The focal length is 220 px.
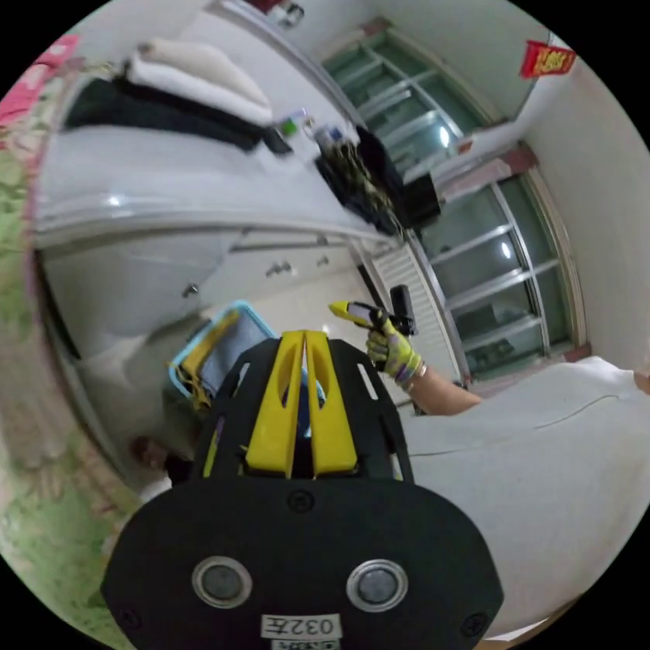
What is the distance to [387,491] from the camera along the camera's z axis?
0.047 metres

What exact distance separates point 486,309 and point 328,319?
7.869 ft

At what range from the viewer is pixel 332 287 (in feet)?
8.255

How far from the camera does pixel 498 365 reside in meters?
2.801

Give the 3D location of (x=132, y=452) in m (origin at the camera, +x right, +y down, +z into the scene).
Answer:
(-0.897, 0.593, 0.651)

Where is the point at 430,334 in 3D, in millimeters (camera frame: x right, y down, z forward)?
(1546, 125, 2996)

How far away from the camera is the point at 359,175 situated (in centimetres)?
83.6

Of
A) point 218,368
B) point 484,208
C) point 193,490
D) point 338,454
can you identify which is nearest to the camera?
point 193,490

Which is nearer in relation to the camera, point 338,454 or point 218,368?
point 338,454

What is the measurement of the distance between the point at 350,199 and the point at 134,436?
4.981ft

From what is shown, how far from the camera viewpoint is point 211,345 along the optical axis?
77.2 centimetres

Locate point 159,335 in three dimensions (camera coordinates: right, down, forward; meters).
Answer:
(-0.879, 0.050, 0.953)

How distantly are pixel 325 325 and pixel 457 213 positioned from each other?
2.401 meters

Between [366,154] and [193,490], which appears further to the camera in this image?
[366,154]

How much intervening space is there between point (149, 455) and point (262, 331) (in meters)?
0.821

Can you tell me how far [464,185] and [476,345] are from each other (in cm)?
228.6

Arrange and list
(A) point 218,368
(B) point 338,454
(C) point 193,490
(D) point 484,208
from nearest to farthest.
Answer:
(C) point 193,490, (B) point 338,454, (A) point 218,368, (D) point 484,208

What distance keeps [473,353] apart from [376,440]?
3744 mm

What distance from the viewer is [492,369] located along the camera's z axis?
283.4 cm

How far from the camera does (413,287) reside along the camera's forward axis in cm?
288.6

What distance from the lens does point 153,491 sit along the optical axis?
646 millimetres

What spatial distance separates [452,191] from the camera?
2.166 m

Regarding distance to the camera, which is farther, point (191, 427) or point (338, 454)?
point (191, 427)
